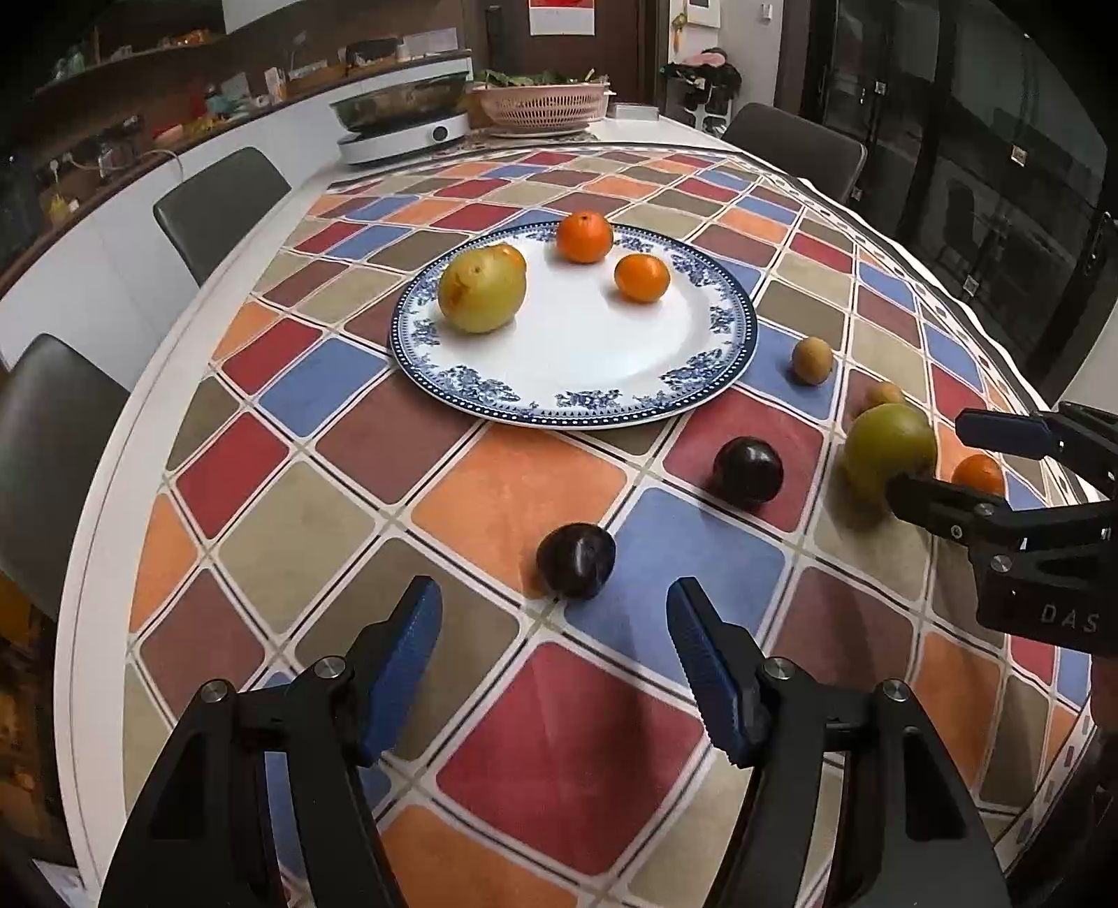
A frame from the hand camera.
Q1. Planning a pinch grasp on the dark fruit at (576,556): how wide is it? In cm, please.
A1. In reality, the dark fruit at (576,556) is 2.5 cm wide.

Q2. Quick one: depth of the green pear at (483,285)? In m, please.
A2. Relative to the camera, the green pear at (483,285) sits at a depth of 0.201 m.

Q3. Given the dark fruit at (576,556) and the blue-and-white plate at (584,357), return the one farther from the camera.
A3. In this photo, of the dark fruit at (576,556) and the blue-and-white plate at (584,357), the more distant one is the blue-and-white plate.

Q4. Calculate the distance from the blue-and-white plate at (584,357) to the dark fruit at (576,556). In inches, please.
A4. In the real scene, the blue-and-white plate at (584,357) and the dark fruit at (576,556) are separated by 4.7 in, point to point.

